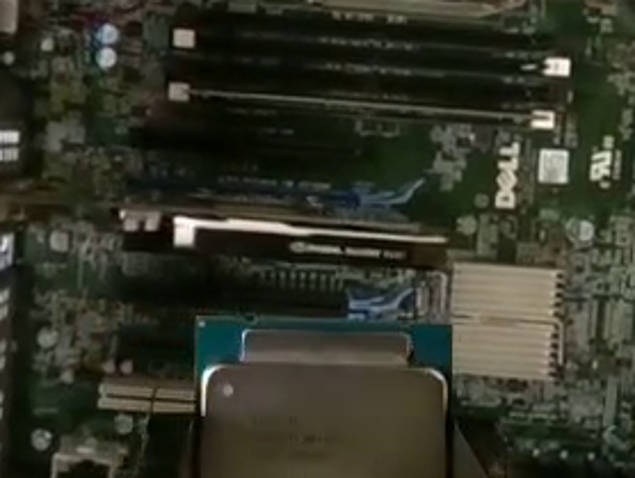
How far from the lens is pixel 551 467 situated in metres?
0.380

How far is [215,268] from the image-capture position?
364 mm

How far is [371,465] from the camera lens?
0.530ft

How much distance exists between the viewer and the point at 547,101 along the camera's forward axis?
36.1 cm

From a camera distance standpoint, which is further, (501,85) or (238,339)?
(501,85)

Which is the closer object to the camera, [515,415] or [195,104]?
[195,104]

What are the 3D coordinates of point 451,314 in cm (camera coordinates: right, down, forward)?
(5.2, 2.9, 36.7)

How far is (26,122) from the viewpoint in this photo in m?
0.350

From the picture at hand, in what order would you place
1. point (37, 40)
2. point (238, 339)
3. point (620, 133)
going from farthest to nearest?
point (620, 133) > point (37, 40) > point (238, 339)

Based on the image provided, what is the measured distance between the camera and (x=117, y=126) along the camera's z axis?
35.6cm

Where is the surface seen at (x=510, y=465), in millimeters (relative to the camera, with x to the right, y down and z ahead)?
(29, 34, 143)

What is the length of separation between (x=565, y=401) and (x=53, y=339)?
0.685ft

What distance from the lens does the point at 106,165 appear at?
0.358 meters

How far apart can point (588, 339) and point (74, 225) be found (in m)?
0.213

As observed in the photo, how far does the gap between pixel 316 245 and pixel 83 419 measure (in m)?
0.138

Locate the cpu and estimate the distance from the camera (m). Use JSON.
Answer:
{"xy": [320, 465], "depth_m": 0.161}

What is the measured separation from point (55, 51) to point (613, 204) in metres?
0.232

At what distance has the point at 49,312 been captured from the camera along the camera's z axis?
1.185ft
